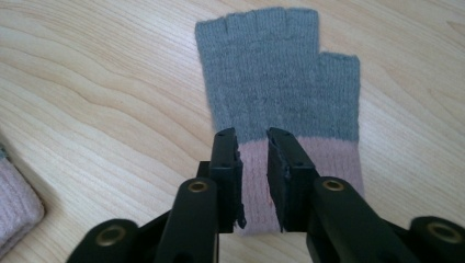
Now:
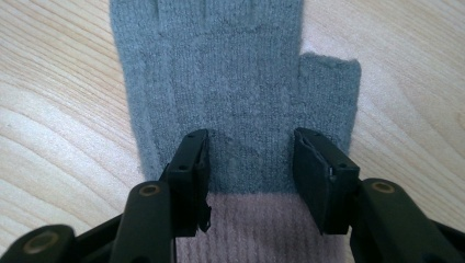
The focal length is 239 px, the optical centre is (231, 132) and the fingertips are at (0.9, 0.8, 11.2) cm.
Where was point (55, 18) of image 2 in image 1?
[157, 35]
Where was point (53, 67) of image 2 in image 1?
[153, 65]
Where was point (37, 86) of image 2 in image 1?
[142, 77]
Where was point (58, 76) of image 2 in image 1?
[157, 70]
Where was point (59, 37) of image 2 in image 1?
[159, 47]
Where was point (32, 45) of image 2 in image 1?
[140, 52]
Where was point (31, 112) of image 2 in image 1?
[136, 93]
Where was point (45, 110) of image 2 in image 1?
[147, 91]
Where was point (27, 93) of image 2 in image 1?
[135, 81]
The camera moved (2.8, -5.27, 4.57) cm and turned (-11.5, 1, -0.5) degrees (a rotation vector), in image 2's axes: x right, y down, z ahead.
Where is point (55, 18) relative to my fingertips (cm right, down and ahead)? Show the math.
Same point in image 1: (157, 35)
Lens distortion: small
Corrected for the turn = (157, 35) rotated by (11.5, -1, 0.5) degrees = (145, -28)
Parallax in x = 145 - 55 = 90 px
Pixels from centre = 145 - 231 = -86 px
Depth = (focal length × move right - pixels from centre × move ahead) / parallax = (239 × 2.8 - (-86) × 4.57) / 90 = (669.2 - (-393.02)) / 90 = 1062.22 / 90 = 11.8 cm
Right of the camera = (x - centre x) × depth / focal length = (55 - 231) × 11.8 / 239 = -8.7 cm
Down from the camera = (y - centre y) × depth / focal length = (18 - 132) × 11.8 / 239 = -5.6 cm
Offset = (right, down, depth) - fingertips = (-8.7, -5.6, 11.8) - (0.9, 0.8, 11.2) = (-9.6, -6.4, 0.6) cm
Would the fingertips close on that exact spot? no
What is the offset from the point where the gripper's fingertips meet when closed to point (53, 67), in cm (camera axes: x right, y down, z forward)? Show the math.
Same point in image 1: (153, 65)
Lens distortion: small
Corrected for the turn = (153, 65) rotated by (11.5, -1, 0.5) degrees = (143, 8)
Parallax in x = 143 - 53 = 90 px
Pixels from centre = 143 - 231 = -88 px
Depth = (focal length × move right - pixels from centre × move ahead) / parallax = (239 × 2.8 - (-88) × 4.57) / 90 = (669.2 - (-402.16)) / 90 = 1071.36 / 90 = 11.9 cm
Right of the camera ≈ -9.0 cm
Down from the camera ≈ -3.3 cm
Offset = (right, down, depth) - fingertips = (-9.0, -3.3, 11.9) - (0.9, 0.8, 11.2) = (-9.9, -4.1, 0.7) cm
Would the fingertips close on that exact spot? no
